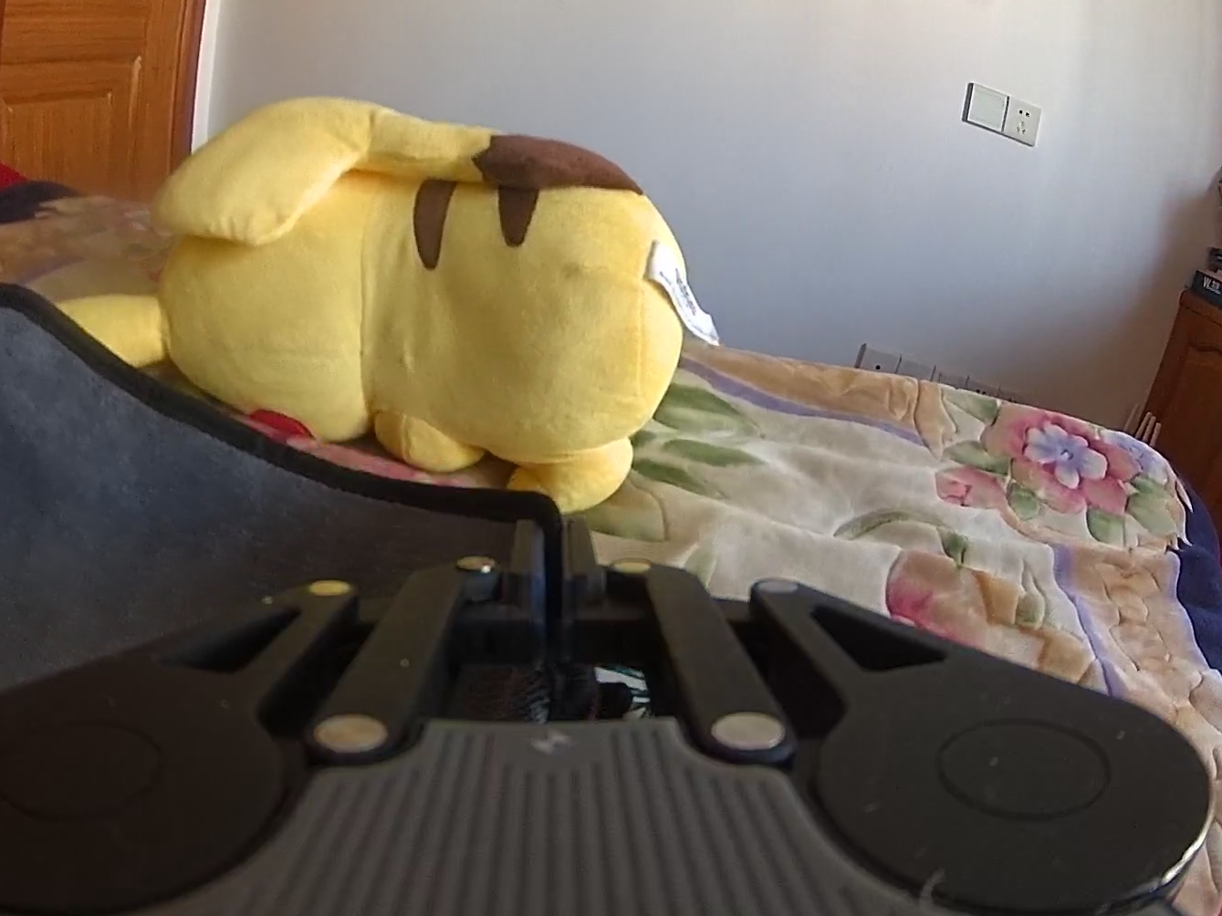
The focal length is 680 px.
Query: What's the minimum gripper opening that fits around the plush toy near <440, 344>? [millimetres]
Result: Around 210 mm across.
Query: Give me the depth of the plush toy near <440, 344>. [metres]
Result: Somewhere near 0.394 m.
